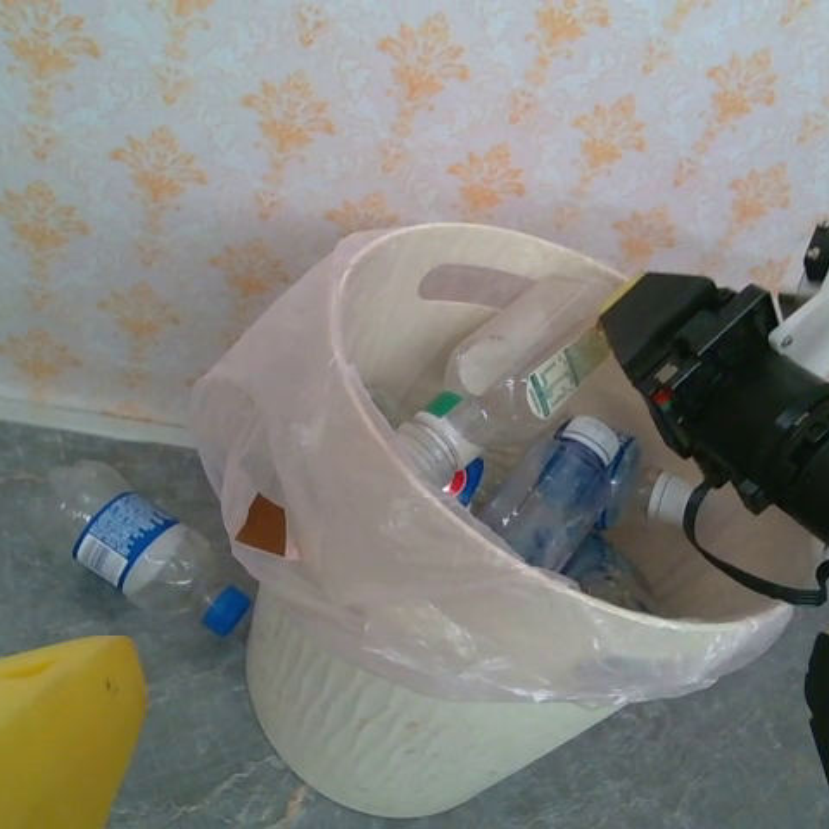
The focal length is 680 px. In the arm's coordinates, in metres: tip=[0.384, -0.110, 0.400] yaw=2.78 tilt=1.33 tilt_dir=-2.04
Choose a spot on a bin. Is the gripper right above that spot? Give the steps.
Bin: at (368, 727)
Where the gripper would land: below the picture
Error right in the picture ~ 0.061 m
Error up in the picture ~ 0.108 m
Picture right, in the arm's axes = (cos(yaw), sin(yaw)) = (cos(2.78), sin(2.78)) = (-0.935, 0.354)
Picture up, in the arm's axes = (-sin(yaw), cos(yaw)) = (-0.354, -0.935)
Move = error right * picture right + error up * picture up = 0.061 * (-0.935, 0.354) + 0.108 * (-0.354, -0.935) = (-0.095, -0.079) m
New position = tip + move = (0.384, -0.110) + (-0.095, -0.079) = (0.289, -0.189) m
Distance to move = sqrt((-0.095)**2 + (-0.079)**2) = 0.124 m
Lined up (within 0.02 m)? 0.124 >= 0.02, so no
